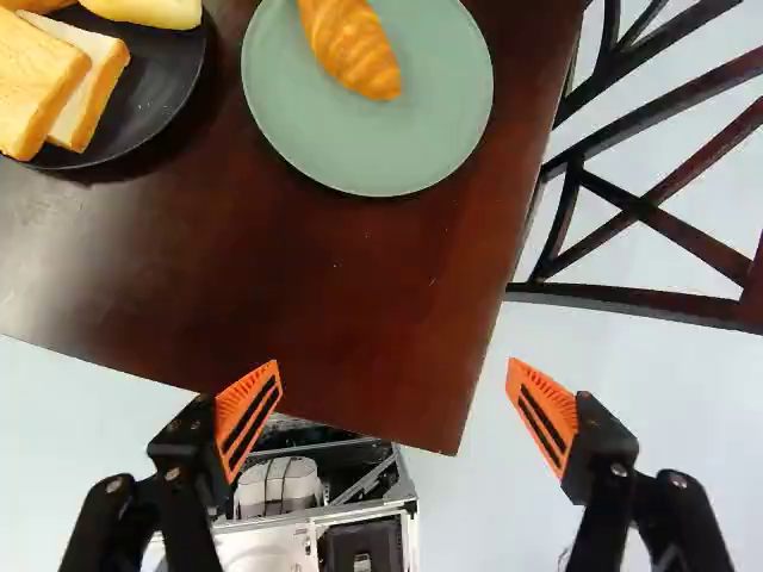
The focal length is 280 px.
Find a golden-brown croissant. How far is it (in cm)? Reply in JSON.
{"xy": [354, 49], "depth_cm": 26.8}
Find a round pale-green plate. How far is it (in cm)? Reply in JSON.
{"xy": [435, 113], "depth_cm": 30.9}
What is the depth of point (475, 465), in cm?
106.1
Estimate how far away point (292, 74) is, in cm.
29.0
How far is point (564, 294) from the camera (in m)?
0.48
